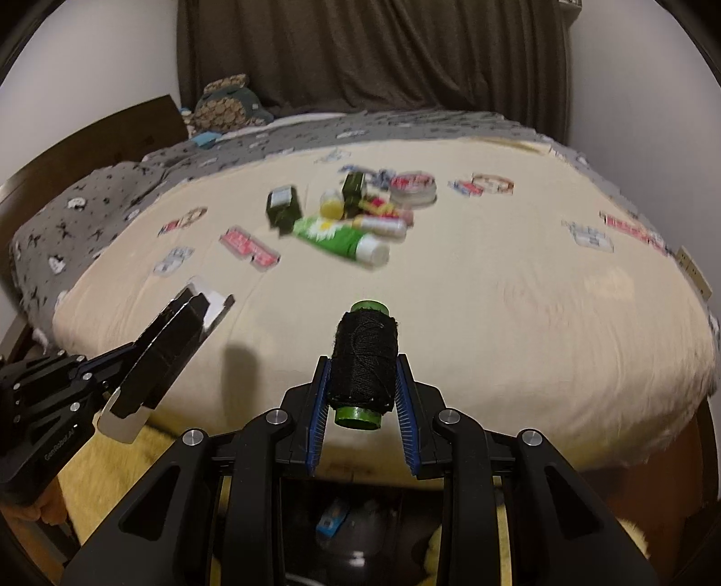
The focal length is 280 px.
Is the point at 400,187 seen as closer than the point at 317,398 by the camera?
No

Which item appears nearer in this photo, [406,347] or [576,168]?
[406,347]

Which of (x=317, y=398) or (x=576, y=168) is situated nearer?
(x=317, y=398)

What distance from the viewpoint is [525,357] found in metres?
0.18

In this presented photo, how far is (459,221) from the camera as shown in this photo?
32.1cm

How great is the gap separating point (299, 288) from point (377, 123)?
0.86 meters

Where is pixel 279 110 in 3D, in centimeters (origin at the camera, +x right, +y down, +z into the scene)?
(-52.9, -119.7, 148.7)

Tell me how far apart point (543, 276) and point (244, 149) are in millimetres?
1064

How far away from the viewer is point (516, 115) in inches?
49.45

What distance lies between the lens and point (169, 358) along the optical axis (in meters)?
0.14

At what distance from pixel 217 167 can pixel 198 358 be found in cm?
78.3

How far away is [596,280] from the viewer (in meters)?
0.21

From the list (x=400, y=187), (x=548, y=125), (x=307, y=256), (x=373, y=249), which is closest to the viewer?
(x=373, y=249)

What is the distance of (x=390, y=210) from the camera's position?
32.3cm

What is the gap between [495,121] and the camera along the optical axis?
0.86 metres

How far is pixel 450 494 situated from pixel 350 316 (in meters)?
0.08

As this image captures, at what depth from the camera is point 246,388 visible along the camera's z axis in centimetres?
20.9

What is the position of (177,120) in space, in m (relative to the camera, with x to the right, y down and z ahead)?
(-1.176, -1.120, 1.257)

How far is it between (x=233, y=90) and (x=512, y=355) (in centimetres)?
197.7

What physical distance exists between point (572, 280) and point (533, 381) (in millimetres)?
124

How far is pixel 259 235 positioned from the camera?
14.21 inches

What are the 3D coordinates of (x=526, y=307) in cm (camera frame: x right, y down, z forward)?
(14.1, 1.2, 20.7)

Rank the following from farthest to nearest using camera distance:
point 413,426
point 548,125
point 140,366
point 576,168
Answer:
1. point 548,125
2. point 576,168
3. point 140,366
4. point 413,426
